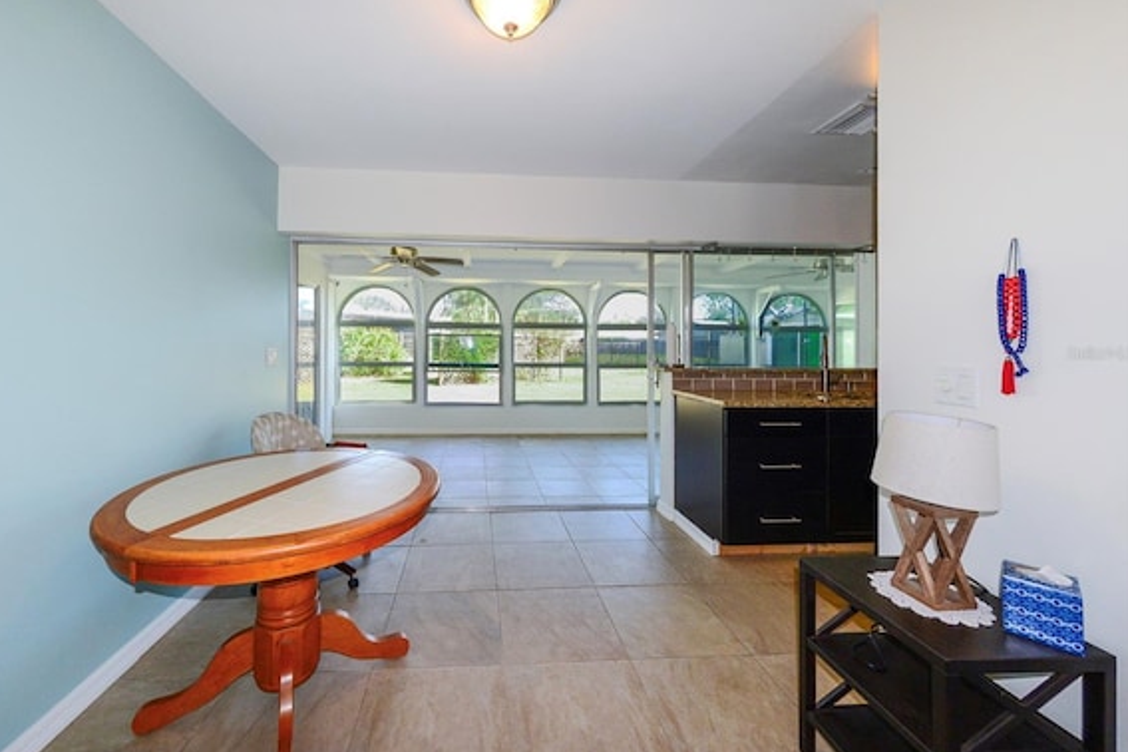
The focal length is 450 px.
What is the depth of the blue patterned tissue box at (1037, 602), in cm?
99.6
